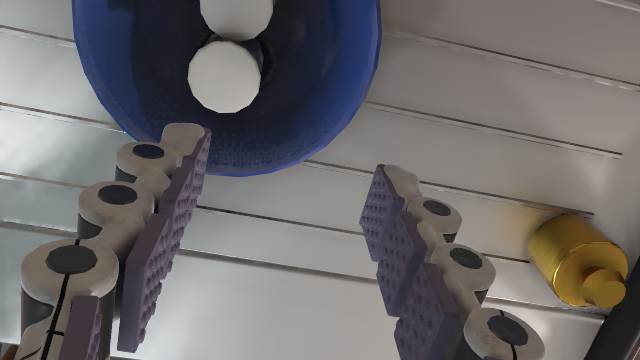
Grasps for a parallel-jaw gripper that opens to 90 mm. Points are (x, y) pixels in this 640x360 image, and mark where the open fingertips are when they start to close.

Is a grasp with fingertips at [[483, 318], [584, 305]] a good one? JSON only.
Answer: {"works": false, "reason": "slips"}

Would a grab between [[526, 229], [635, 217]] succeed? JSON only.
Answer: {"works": false, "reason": "slips"}

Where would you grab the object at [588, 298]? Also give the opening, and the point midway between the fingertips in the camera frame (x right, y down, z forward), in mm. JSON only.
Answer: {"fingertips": [[532, 296], [623, 223]], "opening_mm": 66, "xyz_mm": [151, 48, 307]}

